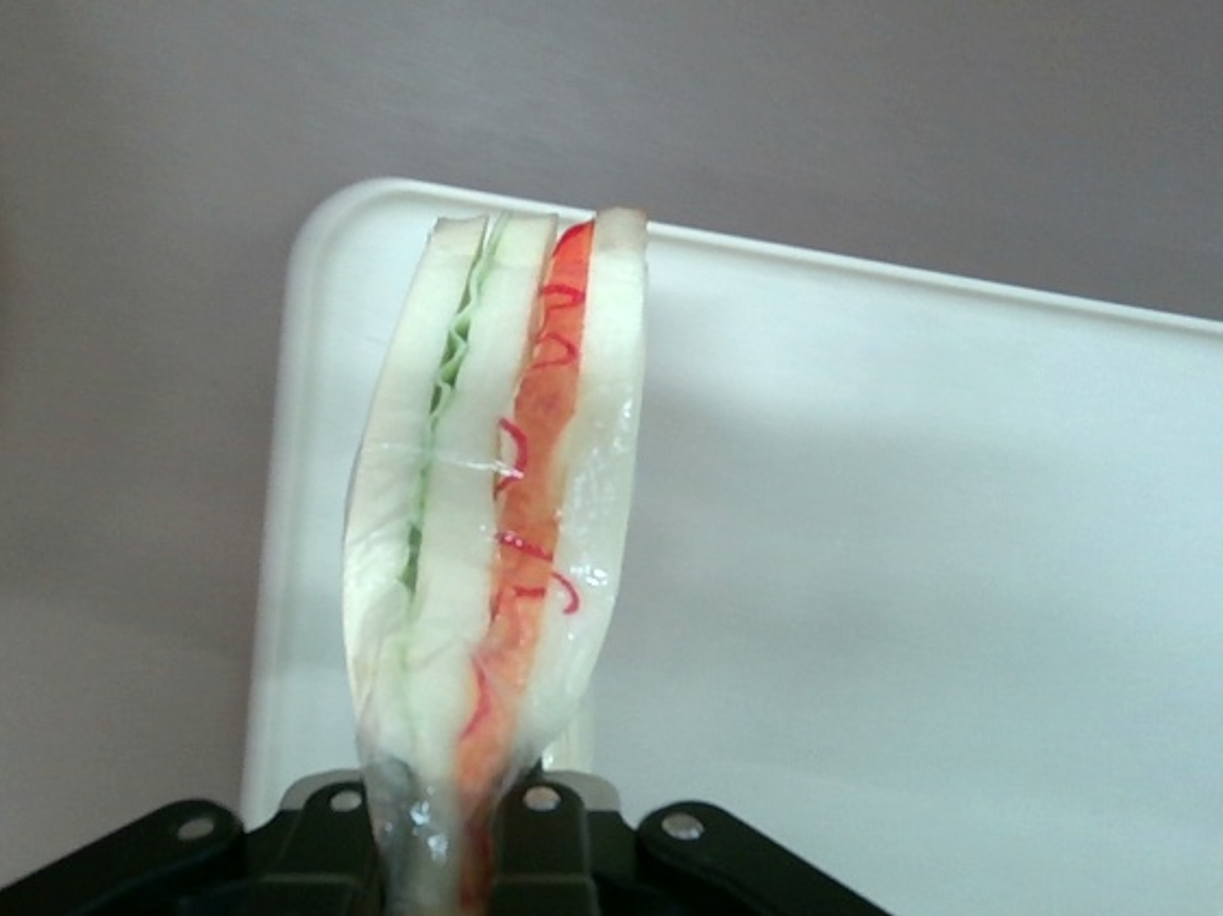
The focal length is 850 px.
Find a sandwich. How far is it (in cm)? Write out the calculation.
Position in the image: (492, 518)
Opposite edges: (345, 576), (614, 601)
Size in pixels = sqrt((614 - 345)^2 + (601 - 576)^2) = 270 px
True size: about 4.2 cm
Depth = focal length * true size / size in pixels = 850 * 4.2 / 270 = 13.2 cm
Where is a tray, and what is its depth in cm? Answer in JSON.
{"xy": [878, 584], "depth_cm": 28.9}
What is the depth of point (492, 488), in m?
0.13
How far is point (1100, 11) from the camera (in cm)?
24.3
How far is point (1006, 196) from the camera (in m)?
0.26
